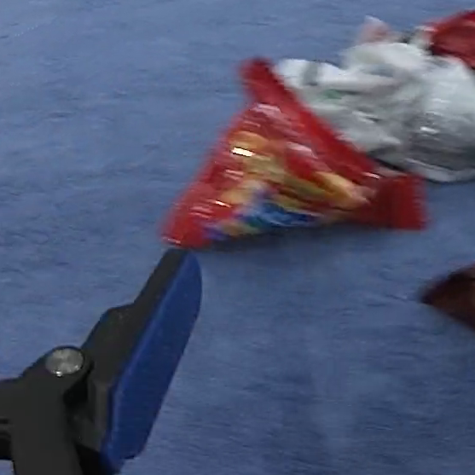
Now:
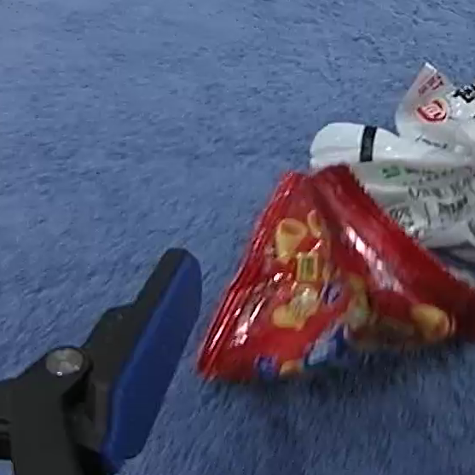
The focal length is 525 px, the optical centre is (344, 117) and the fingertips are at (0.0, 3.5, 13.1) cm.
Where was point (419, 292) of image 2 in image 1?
[342, 175]
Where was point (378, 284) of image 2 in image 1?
[307, 165]
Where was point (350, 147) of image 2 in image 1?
[296, 74]
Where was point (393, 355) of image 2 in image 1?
[324, 224]
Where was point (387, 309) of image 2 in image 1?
[315, 185]
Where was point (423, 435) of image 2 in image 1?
[348, 299]
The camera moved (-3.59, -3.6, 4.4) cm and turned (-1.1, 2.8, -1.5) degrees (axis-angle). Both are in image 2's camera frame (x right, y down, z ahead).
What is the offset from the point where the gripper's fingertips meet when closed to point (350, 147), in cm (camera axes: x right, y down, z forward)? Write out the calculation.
Same point in image 1: (296, 74)
Lens distortion: small
Corrected for the turn = (296, 74) rotated by (1.1, -2.8, 1.5) degrees = (271, 62)
Disparity in y = 62 − 147 = -85 px
Pixels from centre = 62 − 117 = -55 px
Depth = (focal length × move down − pixels from centre × move ahead) / disparity = (525 × (-3.6) − (-55) × 4.4) / (-85) = (-1890 − (-242)) / (-85) = -1648 / (-85) = 19.4 cm
Right of the camera = (x − centre x) × depth / focal length = (350 − 344) × 19.4 / 525 = 0.2 cm
Down from the camera = (y − centre y) × depth / focal length = (147 − 117) × 19.4 / 525 = 1.1 cm
Offset = (right, down, depth) − fingertips = (0.2, 1.1, 19.4) − (0.0, 3.5, 13.1) = (0.2, -2.4, 6.3) cm
Between the fingers? no
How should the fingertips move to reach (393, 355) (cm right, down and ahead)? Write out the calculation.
Same point in image 1: (324, 224)
Lens distortion: too large to triangulate
Depth by eye ≈ 16.2 cm
Right of the camera ≈ 1.6 cm
Down from the camera ≈ 7.9 cm
Offset = (right, down, depth) − fingertips = (1.6, 7.9, 16.2) − (0.0, 3.5, 13.1) = (1.6, 4.4, 3.1) cm
Between the fingers? no
